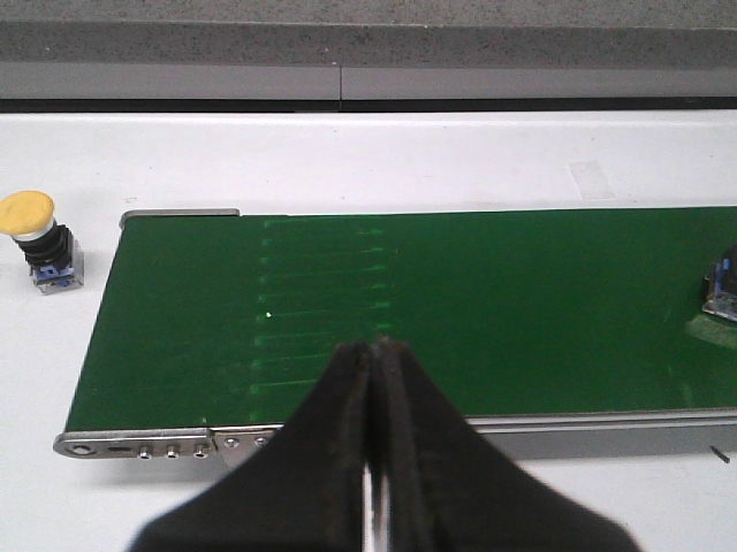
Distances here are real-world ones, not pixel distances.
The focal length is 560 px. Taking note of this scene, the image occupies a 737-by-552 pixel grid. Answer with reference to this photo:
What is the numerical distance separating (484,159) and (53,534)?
1.417ft

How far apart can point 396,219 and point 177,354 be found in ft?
0.542

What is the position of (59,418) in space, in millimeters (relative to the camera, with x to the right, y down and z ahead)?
(-200, 108, 367)

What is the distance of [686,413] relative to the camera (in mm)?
310

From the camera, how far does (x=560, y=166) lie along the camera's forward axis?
52.8 centimetres

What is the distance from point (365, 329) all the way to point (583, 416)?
128 mm

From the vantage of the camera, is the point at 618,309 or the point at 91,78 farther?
the point at 91,78

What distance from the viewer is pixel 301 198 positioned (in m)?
0.490

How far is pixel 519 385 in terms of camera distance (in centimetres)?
31.5

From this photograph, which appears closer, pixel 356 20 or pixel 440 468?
pixel 440 468

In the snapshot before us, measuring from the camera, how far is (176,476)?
0.348 metres

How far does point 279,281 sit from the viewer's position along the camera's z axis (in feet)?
1.163

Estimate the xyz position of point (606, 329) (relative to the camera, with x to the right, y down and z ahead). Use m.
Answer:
(0.141, 0.047, 0.338)

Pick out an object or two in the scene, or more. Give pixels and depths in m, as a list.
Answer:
- white bench (461, 155): 0.532 m
- yellow mushroom-head push button (40, 236): 0.384 m

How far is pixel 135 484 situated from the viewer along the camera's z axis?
34.4 cm

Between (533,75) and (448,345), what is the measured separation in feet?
1.090

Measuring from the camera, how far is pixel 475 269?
1.193 ft

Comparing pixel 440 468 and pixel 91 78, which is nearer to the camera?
pixel 440 468
